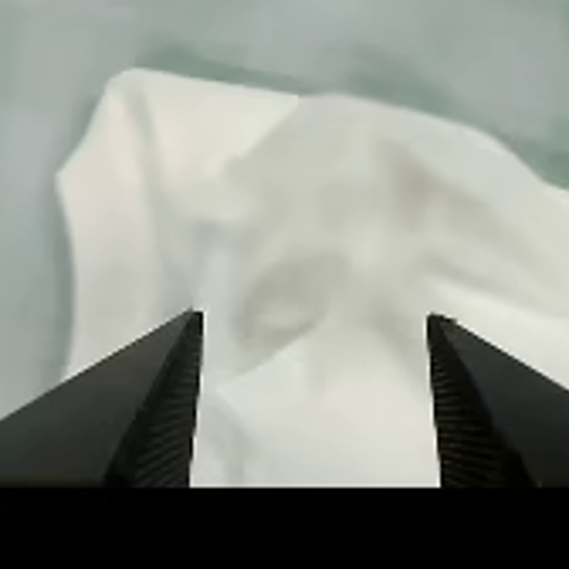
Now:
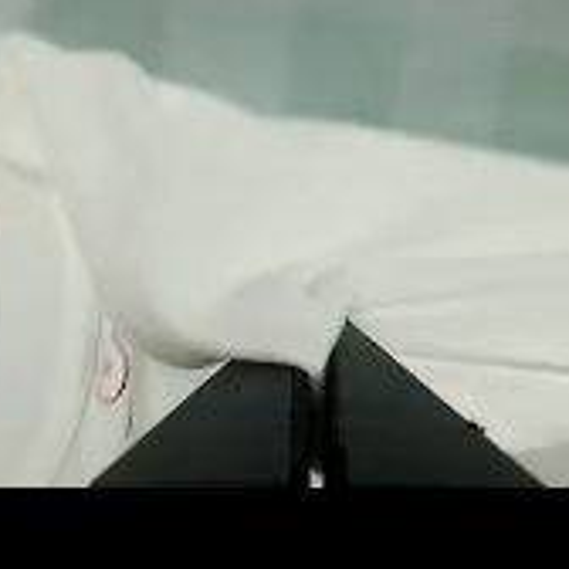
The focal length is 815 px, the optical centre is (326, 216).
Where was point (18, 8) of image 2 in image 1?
[129, 53]
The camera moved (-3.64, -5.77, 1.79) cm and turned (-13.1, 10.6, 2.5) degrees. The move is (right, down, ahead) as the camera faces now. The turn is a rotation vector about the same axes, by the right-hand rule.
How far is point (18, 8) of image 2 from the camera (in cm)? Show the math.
Same point in image 1: (129, 53)
Lens distortion: small
Without the rotation = (129, 53) rotated by (13.1, -10.6, -2.5) degrees = (-77, -160)
Disparity in y = -160 - 8 = -168 px
Pixels from centre = -160 - 216 = -376 px
Depth = (focal length * move down - pixels from centre * move ahead) / disparity = (815 * (-5.77) - (-376) * 1.79) / (-168) = (-4702.55 - (-673.04)) / (-168) = -4029.51 / (-168) = 24.0 cm
